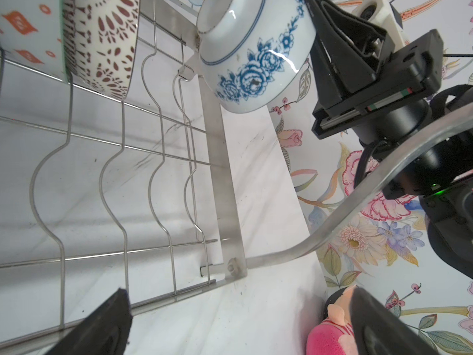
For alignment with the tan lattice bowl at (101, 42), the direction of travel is left.
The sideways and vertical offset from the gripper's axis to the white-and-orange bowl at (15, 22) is 115 mm left and 102 mm up.
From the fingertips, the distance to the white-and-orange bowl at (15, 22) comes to 172 mm.
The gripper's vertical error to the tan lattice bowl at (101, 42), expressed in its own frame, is 94 mm up.
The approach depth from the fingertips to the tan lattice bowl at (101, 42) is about 99 mm.
